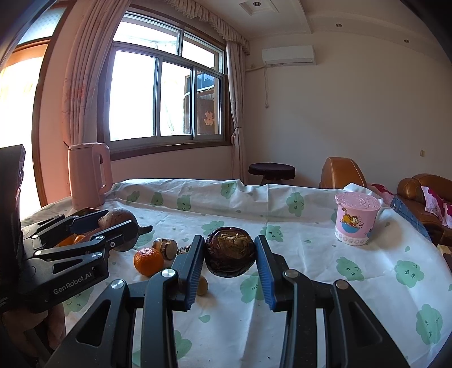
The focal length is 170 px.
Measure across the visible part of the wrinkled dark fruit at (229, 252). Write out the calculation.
Actual size ≈ 3.7 cm
Edge pixels: (229, 278), (230, 226)
Apparent size = √((230 - 229)² + (278 - 226)²) = 52 px
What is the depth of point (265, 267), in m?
0.084
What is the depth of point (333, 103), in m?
1.787
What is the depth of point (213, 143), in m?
2.109
